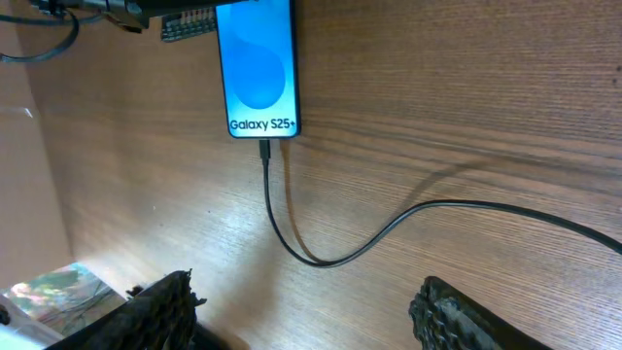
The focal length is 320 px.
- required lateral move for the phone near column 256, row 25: left
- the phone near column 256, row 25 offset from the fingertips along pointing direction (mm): 233
